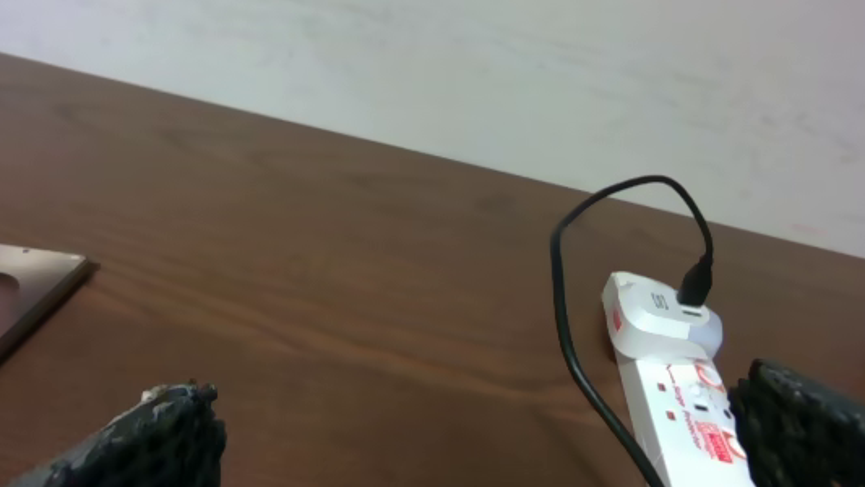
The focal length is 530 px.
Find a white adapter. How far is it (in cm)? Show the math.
Location: (667, 335)
Edge pixels: (629, 410), (724, 388)
Span in the image = sqrt((724 - 629)**2 + (410 - 388)**2) = 98 px
Actual span ~ 6.4 cm
Depth = focal length * actual span / span in the image = 530 * 6.4 / 98 = 34.6 cm
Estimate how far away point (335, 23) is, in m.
0.561
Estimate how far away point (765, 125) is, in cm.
56.5
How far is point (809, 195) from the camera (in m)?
0.595
